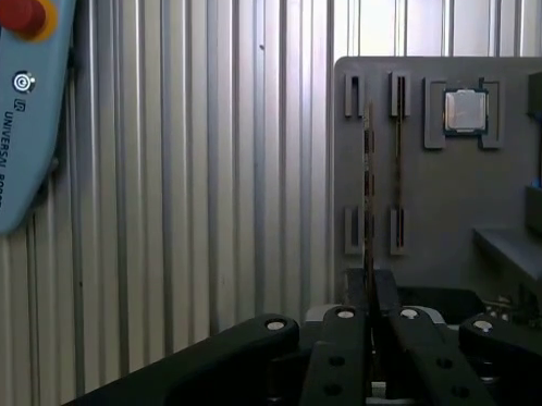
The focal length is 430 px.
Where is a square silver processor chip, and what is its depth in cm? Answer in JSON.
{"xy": [465, 103], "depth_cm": 34.1}
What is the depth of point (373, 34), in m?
0.356
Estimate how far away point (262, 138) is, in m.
0.361
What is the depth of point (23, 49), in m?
0.319
